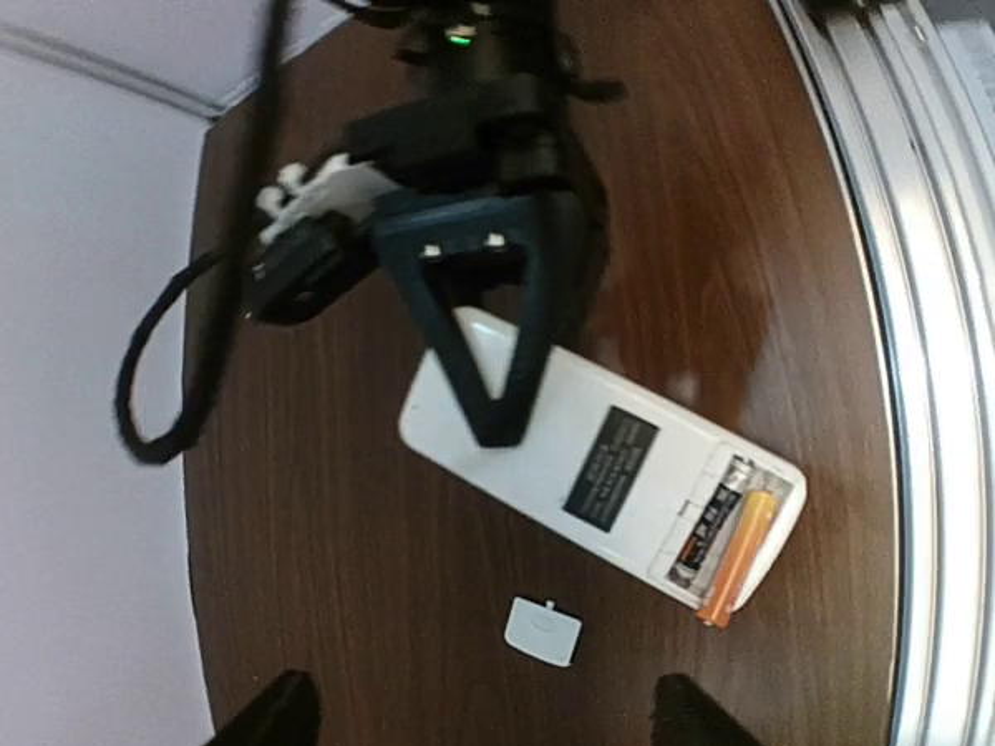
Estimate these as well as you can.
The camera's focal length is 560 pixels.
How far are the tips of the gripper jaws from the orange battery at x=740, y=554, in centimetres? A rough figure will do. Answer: 10 centimetres
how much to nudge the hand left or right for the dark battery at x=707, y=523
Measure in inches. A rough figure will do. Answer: 3 inches right
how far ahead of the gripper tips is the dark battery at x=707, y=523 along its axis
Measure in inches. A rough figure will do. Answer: 3 inches
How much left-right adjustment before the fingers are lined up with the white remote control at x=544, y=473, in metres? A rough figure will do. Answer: 0.02 metres right
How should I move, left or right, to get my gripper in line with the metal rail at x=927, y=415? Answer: right
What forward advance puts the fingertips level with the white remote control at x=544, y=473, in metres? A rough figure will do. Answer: 0.09 metres
